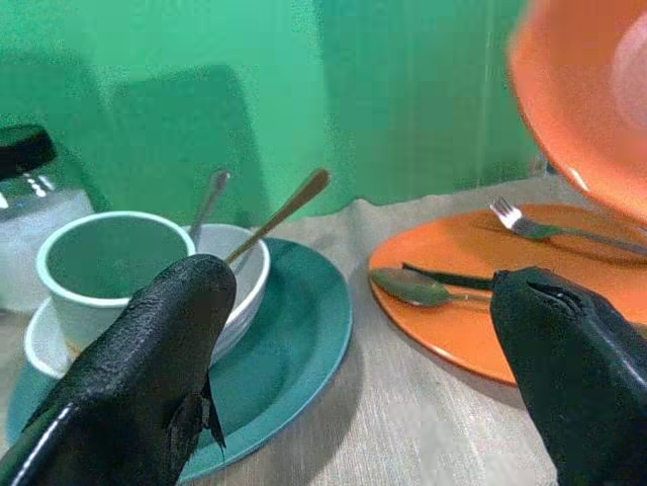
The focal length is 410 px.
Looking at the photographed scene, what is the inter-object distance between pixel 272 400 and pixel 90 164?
309 mm

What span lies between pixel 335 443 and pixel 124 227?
0.579ft

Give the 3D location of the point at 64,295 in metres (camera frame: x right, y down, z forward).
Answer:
(-0.127, 0.025, 0.197)

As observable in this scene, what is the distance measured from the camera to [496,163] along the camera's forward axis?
0.45 m

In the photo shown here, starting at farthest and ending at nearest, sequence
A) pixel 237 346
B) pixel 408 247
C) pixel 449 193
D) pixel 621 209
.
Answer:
pixel 449 193
pixel 408 247
pixel 237 346
pixel 621 209

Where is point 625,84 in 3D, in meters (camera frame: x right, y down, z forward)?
(0.183, -0.098, 0.251)

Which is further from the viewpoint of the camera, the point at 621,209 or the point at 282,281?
the point at 282,281

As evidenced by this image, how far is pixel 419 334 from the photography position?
26.7 cm

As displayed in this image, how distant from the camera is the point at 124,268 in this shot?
10.03 inches

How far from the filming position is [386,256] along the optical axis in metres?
0.35

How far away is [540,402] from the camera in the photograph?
0.08m

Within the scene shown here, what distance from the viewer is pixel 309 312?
0.950 feet

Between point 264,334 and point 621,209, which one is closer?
point 621,209

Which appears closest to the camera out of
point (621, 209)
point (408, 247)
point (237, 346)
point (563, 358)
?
point (563, 358)

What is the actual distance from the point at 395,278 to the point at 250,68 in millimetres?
235

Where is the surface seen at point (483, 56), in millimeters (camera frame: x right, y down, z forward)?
(151, -182, 395)

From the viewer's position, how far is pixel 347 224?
1.396 feet

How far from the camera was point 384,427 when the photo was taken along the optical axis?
8.90 inches

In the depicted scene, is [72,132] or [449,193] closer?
[72,132]

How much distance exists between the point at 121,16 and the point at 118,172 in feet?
0.46

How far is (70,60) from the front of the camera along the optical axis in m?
0.36

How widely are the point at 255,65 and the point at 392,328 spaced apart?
26.6 centimetres

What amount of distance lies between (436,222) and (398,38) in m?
0.17
